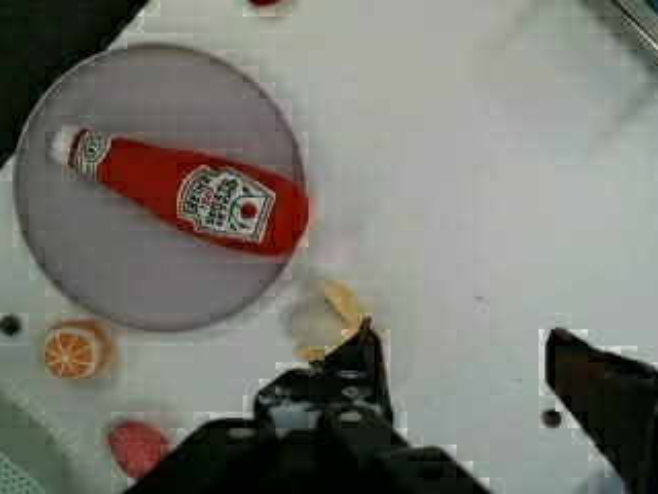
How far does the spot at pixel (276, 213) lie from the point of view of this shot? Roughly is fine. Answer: roughly 53 cm
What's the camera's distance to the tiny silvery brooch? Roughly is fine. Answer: tiny silvery brooch not found
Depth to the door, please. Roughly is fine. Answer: not in frame
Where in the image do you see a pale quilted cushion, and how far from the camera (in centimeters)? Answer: not in this picture
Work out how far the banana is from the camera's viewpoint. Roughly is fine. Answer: roughly 56 cm
